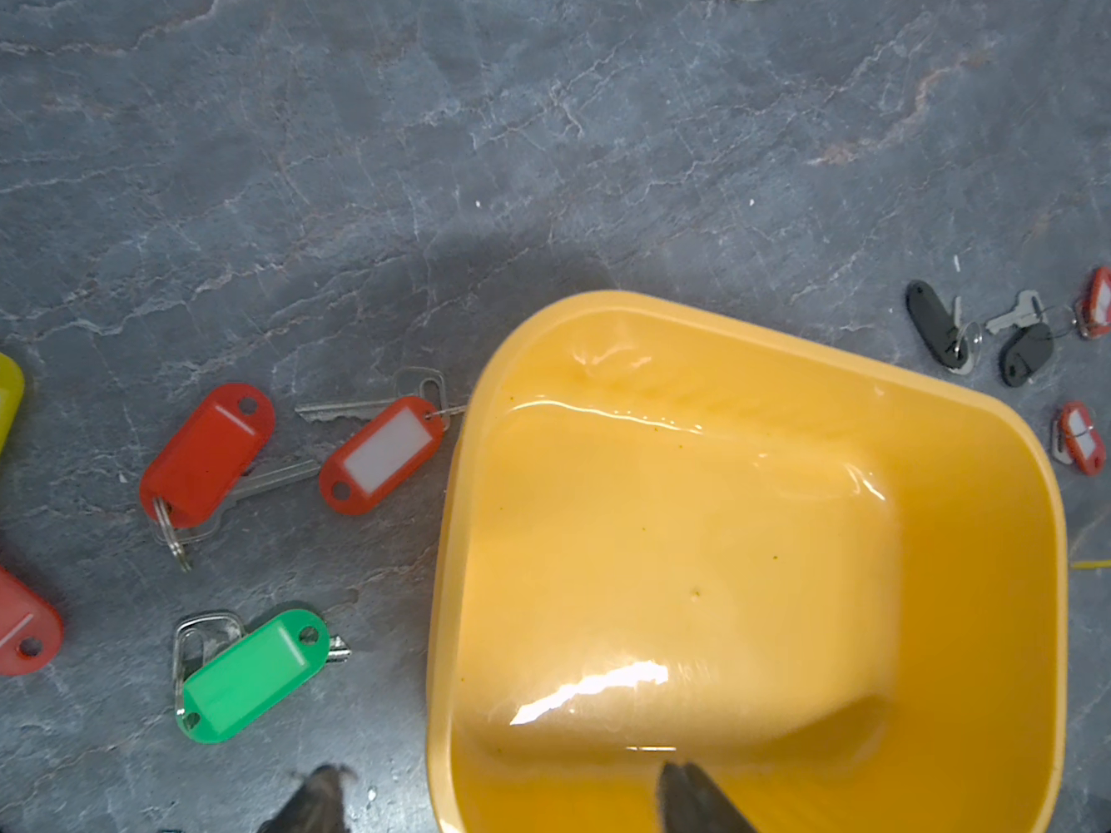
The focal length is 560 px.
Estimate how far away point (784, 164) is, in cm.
27.4
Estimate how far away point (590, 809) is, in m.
0.197
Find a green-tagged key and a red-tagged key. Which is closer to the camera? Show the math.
Green-tagged key: pixel (239, 669), depth ≈ 17.6 cm
Red-tagged key: pixel (394, 443), depth ≈ 19.9 cm
Comparison: 17.6 < 19.9
Closer to the camera: green-tagged key
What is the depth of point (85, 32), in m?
0.177
